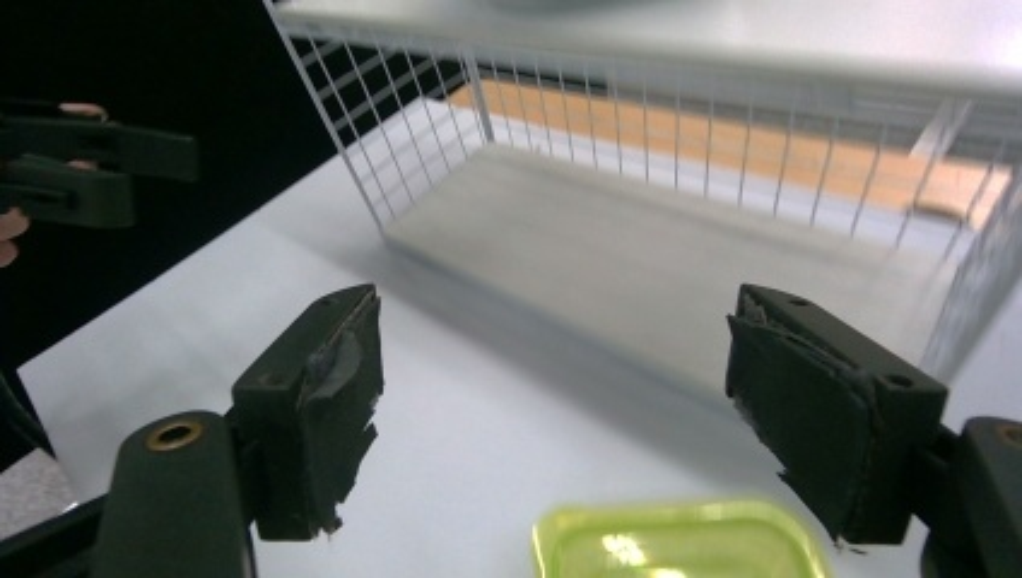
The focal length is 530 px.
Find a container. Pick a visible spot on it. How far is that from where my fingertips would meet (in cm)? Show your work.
Where the fingertips would meet: pixel (551, 319), depth ~ 11.2 cm
Container: pixel (683, 543), depth ~ 21.4 cm
Forward = object depth - fingertip depth = 21.4 - 11.2 = 10.2 cm
Right of the fingertips ~ 6.2 cm
Down from the fingertips ~ 9.8 cm
Total distance = sqrt(forward**2 + right**2 + down**2) = sqrt(10.2**2 + 6.2**2 + 9.8**2) = 15.4 cm
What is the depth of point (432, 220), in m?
0.46
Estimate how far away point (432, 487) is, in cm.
30.7
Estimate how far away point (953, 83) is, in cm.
13.5
